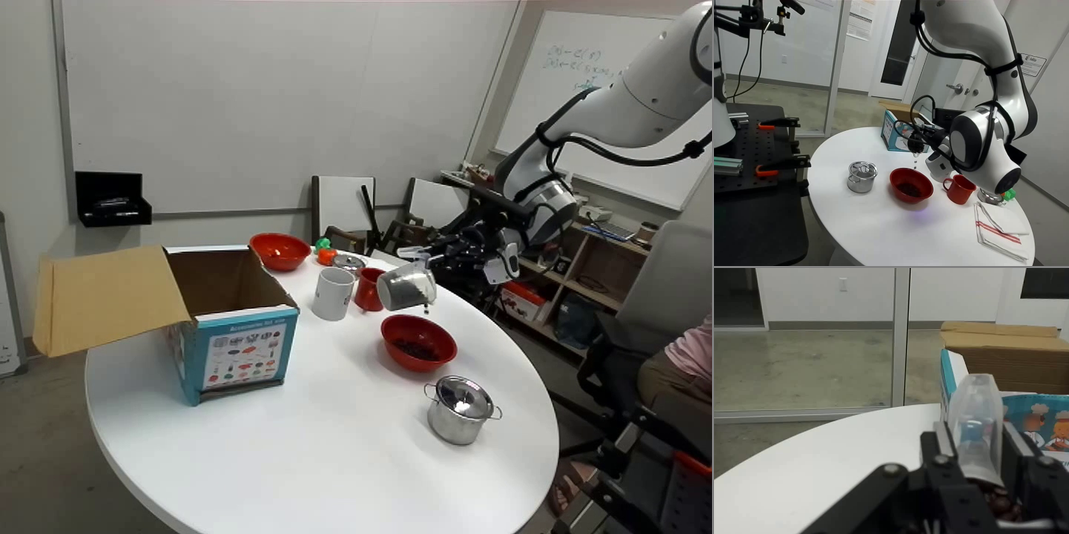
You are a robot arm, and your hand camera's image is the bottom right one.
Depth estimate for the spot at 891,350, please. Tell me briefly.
The spot at 891,350 lies at roughly 177.5 cm from the camera.

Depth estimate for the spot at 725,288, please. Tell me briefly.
The spot at 725,288 lies at roughly 193.3 cm from the camera.

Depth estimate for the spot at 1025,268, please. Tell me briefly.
The spot at 1025,268 lies at roughly 241.8 cm from the camera.

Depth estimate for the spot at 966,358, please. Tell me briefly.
The spot at 966,358 lies at roughly 52.8 cm from the camera.

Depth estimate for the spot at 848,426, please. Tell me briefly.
The spot at 848,426 lies at roughly 60.7 cm from the camera.

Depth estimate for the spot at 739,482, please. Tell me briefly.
The spot at 739,482 lies at roughly 48.5 cm from the camera.

